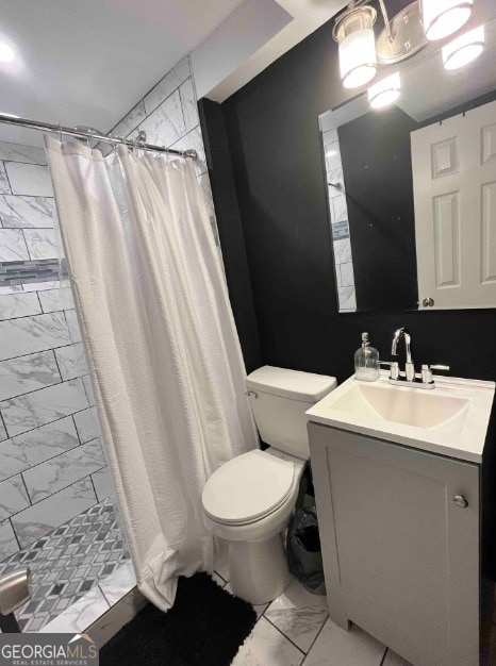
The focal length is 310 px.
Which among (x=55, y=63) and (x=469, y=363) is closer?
(x=469, y=363)

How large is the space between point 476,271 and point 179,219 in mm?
1223

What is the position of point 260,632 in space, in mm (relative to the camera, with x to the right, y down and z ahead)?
(48, 1184, 1210)

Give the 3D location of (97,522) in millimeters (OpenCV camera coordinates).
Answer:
(-947, 1195, 1925)

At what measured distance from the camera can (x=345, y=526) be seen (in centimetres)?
103

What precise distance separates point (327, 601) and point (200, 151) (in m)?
2.09

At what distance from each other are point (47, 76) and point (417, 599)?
245 cm

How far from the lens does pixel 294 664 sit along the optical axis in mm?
1098

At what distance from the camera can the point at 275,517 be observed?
1.19 m

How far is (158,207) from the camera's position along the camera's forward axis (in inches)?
52.8

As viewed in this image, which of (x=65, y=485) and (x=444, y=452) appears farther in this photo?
(x=65, y=485)

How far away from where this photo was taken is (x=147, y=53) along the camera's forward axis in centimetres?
137

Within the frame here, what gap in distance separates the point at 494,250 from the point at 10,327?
2.35 meters

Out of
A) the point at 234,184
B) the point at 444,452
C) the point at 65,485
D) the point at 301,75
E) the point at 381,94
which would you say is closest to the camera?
the point at 444,452

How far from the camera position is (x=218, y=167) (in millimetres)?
1578

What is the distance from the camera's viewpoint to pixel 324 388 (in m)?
1.38

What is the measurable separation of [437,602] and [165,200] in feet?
5.67

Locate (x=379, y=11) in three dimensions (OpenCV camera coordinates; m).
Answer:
(0.45, -1.11, 1.05)

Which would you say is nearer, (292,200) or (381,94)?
(381,94)

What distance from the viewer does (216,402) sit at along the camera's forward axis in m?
1.48

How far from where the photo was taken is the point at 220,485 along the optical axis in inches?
52.6

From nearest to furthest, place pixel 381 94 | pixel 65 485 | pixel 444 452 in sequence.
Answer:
1. pixel 444 452
2. pixel 381 94
3. pixel 65 485

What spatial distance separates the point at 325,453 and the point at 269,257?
1002 millimetres
